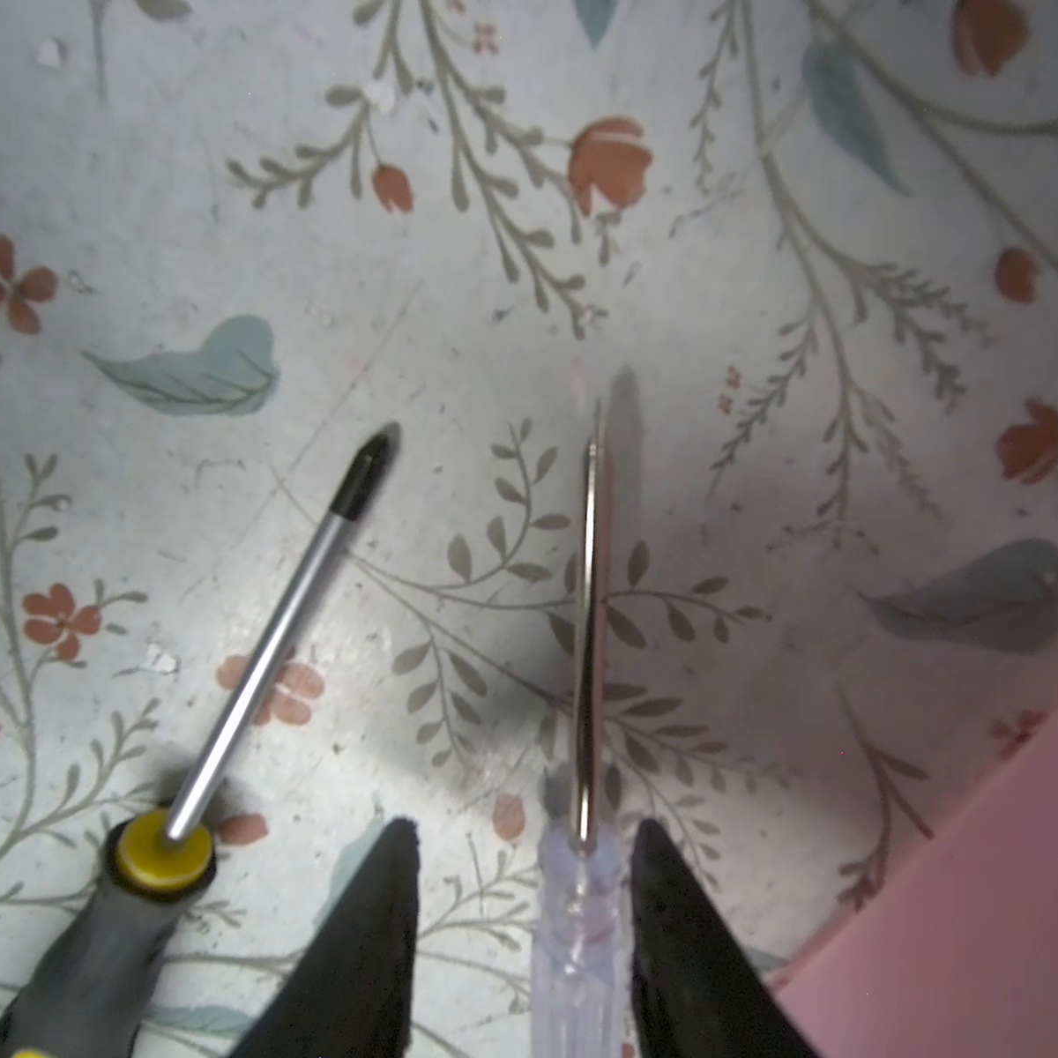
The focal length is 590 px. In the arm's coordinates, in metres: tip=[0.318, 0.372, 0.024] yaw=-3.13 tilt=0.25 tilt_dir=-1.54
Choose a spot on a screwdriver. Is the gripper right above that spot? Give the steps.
Screwdriver: pixel (77, 1008)
Spot straight below the gripper: (520, 793)
Error right in the image ≈ -0.073 m
Error up in the image ≈ -0.025 m
Image right, in the arm's axes = (cos(yaw), sin(yaw)) = (cos(-3.13), sin(-3.13)) = (-1.000, -0.012)
Image up, in the arm's axes = (-sin(yaw), cos(yaw)) = (0.012, -1.000)
Move = error right * image right + error up * image up = -0.073 * (-1.000, -0.012) + (-0.025) * (0.012, -1.000) = (0.073, 0.026) m
Goal = tip + move = (0.318, 0.372) + (0.073, 0.026) = (0.391, 0.398) m
Distance to move = sqrt(0.073^2 + 0.026^2) = 0.077 m
Lined up (within 0.02 m)? 0.077 >= 0.02, so no
